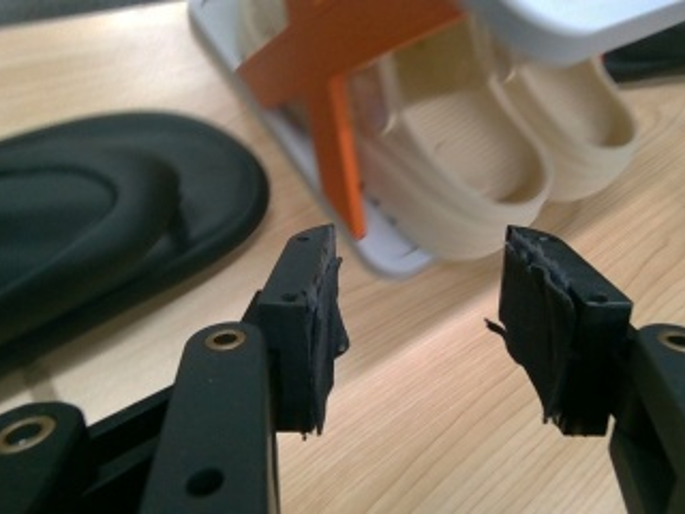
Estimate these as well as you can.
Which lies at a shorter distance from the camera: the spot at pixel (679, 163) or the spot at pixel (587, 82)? spot at pixel (587, 82)
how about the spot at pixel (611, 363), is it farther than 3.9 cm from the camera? Yes.
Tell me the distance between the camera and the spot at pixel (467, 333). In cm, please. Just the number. 26.8
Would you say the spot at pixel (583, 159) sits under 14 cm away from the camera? No.
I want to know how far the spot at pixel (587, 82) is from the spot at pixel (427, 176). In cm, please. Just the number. 16.1
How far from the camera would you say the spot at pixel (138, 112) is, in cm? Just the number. 27.3
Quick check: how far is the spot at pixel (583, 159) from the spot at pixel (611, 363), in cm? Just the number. 23.6
